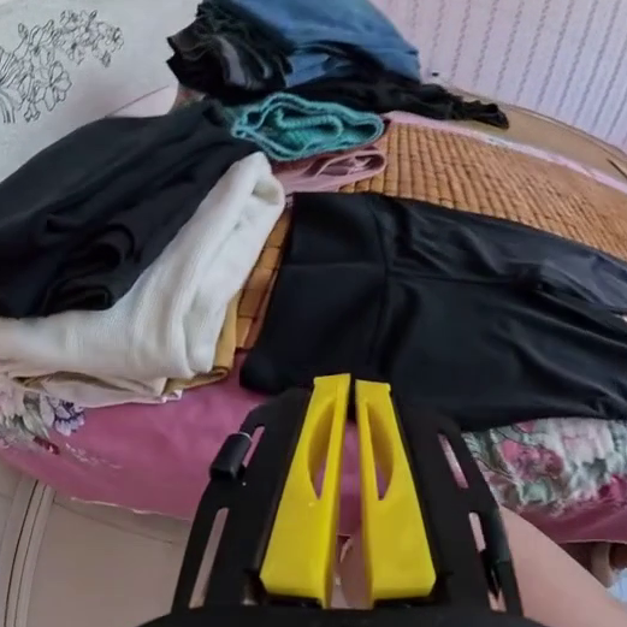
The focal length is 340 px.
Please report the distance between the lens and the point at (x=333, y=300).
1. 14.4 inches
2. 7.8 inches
1
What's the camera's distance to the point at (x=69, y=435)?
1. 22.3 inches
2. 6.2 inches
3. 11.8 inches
3
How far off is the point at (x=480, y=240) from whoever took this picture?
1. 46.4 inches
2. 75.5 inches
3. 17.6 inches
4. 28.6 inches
3
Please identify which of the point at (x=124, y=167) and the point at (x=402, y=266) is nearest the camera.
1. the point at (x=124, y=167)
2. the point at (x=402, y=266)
1
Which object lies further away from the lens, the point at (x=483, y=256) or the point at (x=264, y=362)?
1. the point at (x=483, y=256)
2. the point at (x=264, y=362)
1
